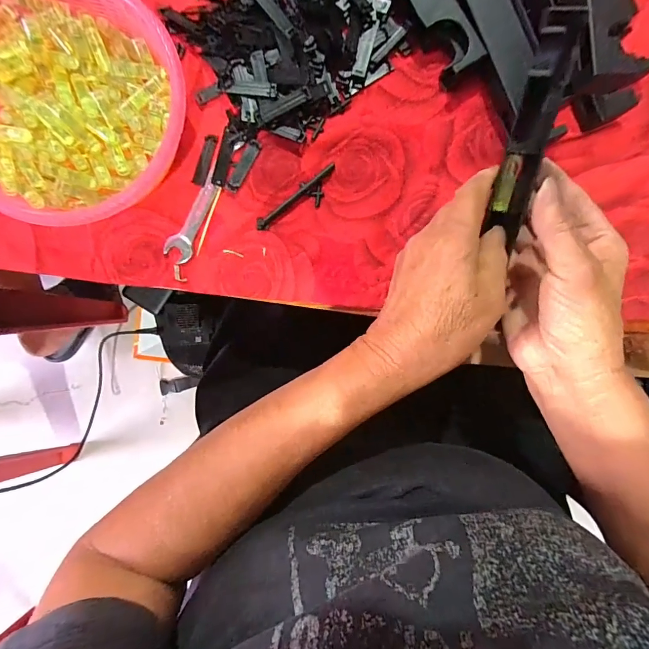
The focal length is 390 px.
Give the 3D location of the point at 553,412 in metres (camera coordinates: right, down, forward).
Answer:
(0.156, 0.060, 0.264)

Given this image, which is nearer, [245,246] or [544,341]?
[544,341]

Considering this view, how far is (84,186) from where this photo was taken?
289mm

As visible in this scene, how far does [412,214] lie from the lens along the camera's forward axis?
31.4 centimetres

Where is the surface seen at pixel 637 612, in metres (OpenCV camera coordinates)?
(0.144, 0.133, 0.178)

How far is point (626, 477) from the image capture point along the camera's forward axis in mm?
249

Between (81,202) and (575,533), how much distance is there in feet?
1.325

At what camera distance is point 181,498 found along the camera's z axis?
228mm

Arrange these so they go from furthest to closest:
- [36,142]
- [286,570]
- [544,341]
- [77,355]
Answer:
[77,355] → [36,142] → [544,341] → [286,570]

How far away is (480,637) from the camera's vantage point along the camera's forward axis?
166 mm

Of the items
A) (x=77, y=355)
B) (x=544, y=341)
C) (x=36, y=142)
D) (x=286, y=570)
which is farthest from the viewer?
(x=77, y=355)

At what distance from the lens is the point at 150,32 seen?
0.889 ft

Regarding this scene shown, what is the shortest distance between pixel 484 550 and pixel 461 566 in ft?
0.059

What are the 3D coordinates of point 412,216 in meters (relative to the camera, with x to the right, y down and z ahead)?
(0.071, -0.088, 0.314)

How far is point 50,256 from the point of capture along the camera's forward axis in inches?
12.24

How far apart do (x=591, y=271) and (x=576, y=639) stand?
179mm

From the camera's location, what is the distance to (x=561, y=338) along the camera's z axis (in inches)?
9.14

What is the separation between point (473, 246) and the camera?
0.763 ft

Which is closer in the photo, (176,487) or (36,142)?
(176,487)

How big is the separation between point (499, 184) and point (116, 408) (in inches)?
33.17

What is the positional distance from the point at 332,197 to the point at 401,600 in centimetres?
27.0

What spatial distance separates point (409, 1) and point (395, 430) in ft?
1.176

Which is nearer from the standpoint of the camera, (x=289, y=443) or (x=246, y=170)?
(x=289, y=443)
